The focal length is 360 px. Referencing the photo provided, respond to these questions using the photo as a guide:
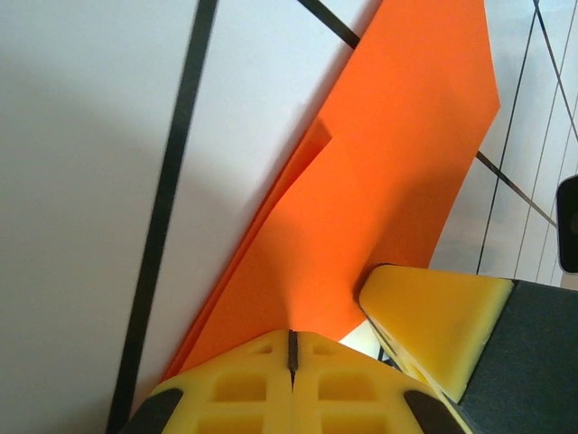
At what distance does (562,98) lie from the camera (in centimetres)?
30.2

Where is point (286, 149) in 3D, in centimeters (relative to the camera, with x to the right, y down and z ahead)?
(0.0, -1.7, 8.6)

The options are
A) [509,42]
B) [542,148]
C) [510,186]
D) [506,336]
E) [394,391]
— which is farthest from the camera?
[542,148]

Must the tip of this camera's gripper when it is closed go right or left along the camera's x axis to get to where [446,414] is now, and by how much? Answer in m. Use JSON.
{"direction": "right", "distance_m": 0.024}

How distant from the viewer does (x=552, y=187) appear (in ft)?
1.099

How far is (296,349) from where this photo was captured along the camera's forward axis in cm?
8.0

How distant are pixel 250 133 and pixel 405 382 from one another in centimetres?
5.9

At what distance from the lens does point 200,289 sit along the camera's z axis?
0.075 m

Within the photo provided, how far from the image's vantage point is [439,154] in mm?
142

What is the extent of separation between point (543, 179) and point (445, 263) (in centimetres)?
19.7

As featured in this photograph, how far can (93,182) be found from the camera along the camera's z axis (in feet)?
0.188

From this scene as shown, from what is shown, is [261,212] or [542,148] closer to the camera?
[261,212]

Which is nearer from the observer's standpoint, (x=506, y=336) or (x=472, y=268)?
(x=506, y=336)

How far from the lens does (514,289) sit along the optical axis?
9.3cm

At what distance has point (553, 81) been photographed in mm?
268

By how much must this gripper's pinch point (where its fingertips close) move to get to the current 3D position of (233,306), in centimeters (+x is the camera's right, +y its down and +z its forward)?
(-1.4, -1.4, -1.2)

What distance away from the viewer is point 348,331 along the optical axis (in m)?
0.118

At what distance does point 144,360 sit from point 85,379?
0.034ft

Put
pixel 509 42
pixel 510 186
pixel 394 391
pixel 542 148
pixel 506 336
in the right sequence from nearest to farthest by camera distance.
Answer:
pixel 394 391 → pixel 506 336 → pixel 509 42 → pixel 510 186 → pixel 542 148

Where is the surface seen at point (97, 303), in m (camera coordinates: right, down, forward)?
(-0.033, 0.014, 0.061)

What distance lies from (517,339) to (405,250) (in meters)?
0.051

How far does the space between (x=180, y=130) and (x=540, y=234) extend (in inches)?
14.62

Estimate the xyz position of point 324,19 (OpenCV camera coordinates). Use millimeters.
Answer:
(9, -49, 88)

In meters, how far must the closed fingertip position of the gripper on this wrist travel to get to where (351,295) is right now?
0.030

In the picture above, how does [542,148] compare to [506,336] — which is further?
[542,148]

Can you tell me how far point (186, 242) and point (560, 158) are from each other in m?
0.396

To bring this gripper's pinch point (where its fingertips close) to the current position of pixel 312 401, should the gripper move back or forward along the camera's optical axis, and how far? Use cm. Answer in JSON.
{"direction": "back", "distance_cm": 3.3}
